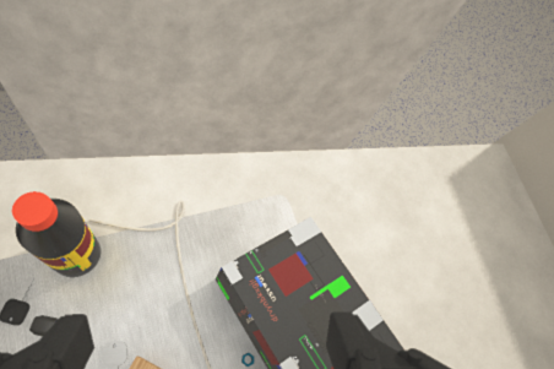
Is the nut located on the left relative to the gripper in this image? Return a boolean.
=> False
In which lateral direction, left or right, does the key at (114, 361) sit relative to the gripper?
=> Left.
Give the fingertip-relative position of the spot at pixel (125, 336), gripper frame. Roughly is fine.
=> Left: 11 centimeters, then down: 17 centimeters, then forward: 17 centimeters.
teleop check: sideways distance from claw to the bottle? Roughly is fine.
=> Left: 14 centimeters.
